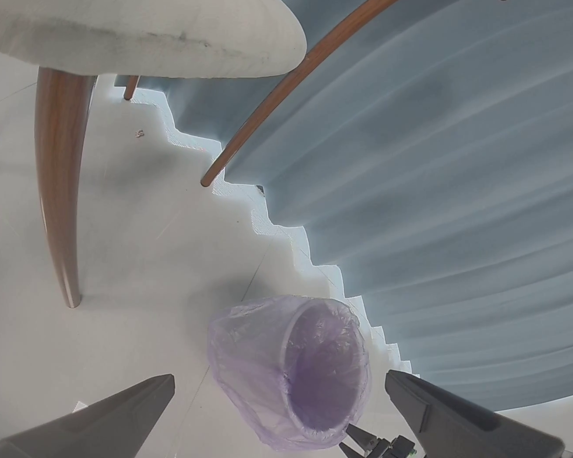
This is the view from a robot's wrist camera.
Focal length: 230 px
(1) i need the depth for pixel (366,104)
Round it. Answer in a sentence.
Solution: From the viewpoint of this photo, pixel (366,104) is 18 inches away.
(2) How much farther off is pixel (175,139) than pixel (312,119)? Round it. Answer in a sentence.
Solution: Compared with pixel (312,119), pixel (175,139) is farther from the lens by 4 inches.
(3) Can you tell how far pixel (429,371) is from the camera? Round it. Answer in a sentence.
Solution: The distance between the lens and pixel (429,371) is 37 inches.
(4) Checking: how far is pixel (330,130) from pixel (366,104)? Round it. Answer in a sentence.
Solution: From pixel (330,130) to pixel (366,104) it is 4 inches.
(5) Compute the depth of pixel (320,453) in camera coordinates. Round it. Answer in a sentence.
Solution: Pixel (320,453) appears at a camera distance of 19 inches.
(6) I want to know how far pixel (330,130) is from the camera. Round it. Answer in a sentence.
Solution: Relative to the camera, pixel (330,130) sits at a depth of 21 inches.
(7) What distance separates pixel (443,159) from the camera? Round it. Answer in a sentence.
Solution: The range from the camera to pixel (443,159) is 19 inches.
